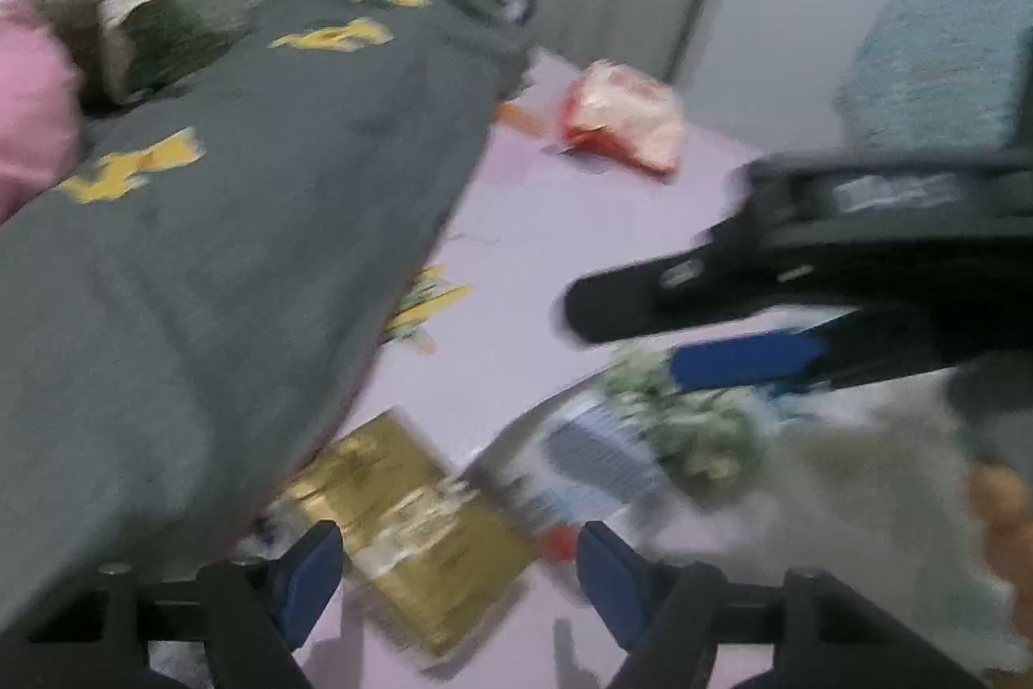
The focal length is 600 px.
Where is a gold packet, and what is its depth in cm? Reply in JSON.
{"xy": [430, 549], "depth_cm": 18.2}
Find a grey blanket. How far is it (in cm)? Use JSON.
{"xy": [116, 380], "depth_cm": 16.7}
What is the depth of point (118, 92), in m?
0.332
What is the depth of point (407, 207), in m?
0.312
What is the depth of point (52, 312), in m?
0.172
